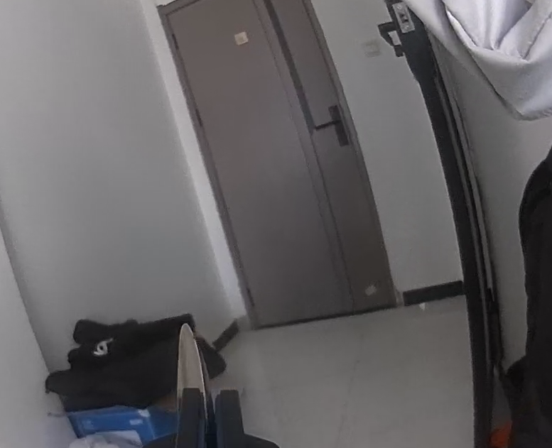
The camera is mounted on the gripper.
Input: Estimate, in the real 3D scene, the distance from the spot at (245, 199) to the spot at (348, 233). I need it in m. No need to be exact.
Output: Somewhere around 0.6 m.
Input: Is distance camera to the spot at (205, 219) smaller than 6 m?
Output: Yep
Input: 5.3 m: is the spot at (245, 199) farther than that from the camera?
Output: Nope
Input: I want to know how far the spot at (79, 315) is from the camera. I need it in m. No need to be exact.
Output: Around 1.3 m.
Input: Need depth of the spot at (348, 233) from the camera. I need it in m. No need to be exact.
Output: 2.3 m.
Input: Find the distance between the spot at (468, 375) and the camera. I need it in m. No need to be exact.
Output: The spot at (468, 375) sits about 1.3 m away.
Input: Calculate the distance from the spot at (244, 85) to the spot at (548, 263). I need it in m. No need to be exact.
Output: roughly 2.2 m
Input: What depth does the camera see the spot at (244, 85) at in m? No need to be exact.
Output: Roughly 2.3 m from the viewpoint.
